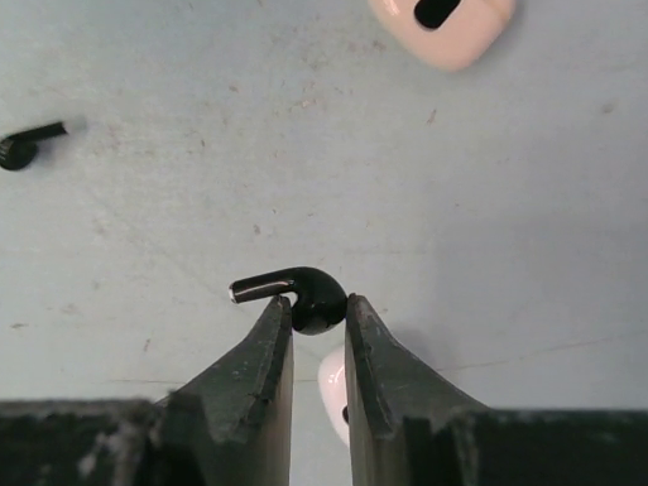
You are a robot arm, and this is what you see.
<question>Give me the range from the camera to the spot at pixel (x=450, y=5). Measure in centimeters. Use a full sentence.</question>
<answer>The estimated depth of the spot at pixel (x=450, y=5) from the camera is 19.9 cm.</answer>
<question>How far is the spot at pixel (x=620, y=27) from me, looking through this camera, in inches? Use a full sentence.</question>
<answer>Seen from the camera, the spot at pixel (x=620, y=27) lies at a depth of 9.0 in.</answer>
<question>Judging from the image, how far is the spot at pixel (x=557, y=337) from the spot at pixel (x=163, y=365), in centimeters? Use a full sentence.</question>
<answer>A string stretched from the spot at pixel (x=557, y=337) to the spot at pixel (x=163, y=365) would measure 18.9 cm.</answer>
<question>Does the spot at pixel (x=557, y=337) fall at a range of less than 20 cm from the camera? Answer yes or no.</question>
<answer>no</answer>
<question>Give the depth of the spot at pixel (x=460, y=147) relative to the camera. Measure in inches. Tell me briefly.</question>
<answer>The depth of the spot at pixel (x=460, y=147) is 9.3 in.</answer>
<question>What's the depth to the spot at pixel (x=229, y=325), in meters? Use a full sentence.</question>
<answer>Measured from the camera, the spot at pixel (x=229, y=325) is 0.252 m away.</answer>
